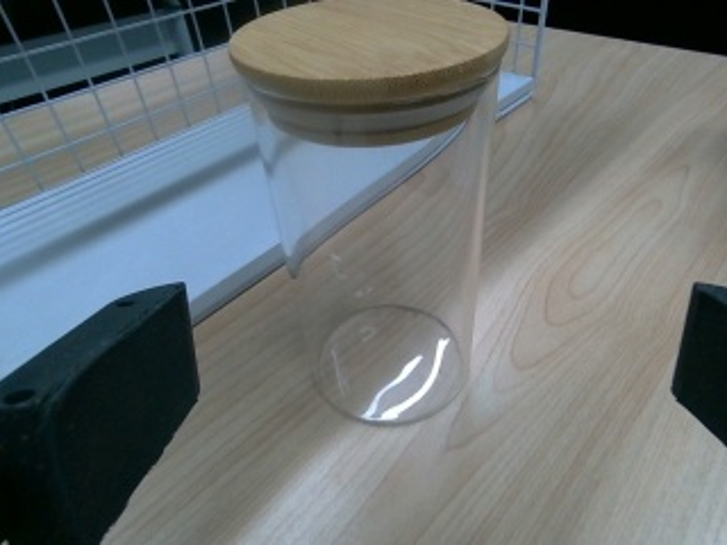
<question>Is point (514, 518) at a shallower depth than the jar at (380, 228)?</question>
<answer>no</answer>
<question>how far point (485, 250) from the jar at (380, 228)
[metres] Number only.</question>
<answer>0.14</answer>
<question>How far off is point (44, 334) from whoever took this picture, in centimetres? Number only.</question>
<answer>21</answer>
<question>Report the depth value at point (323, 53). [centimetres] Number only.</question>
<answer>11</answer>
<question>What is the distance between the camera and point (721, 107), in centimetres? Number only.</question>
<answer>36</answer>
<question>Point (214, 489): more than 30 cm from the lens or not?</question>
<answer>no</answer>
